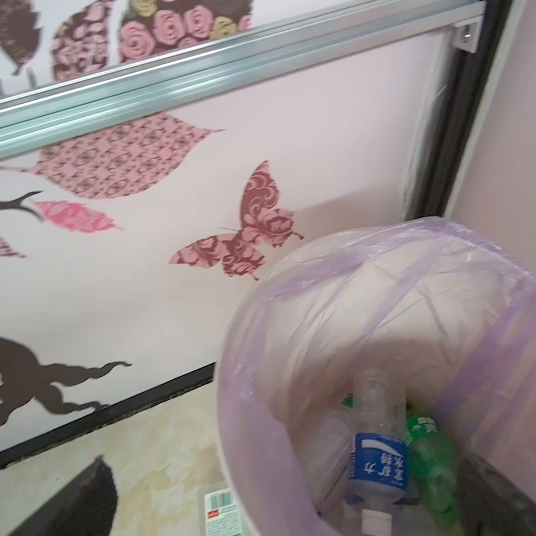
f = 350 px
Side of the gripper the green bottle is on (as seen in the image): right
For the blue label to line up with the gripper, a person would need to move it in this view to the left.
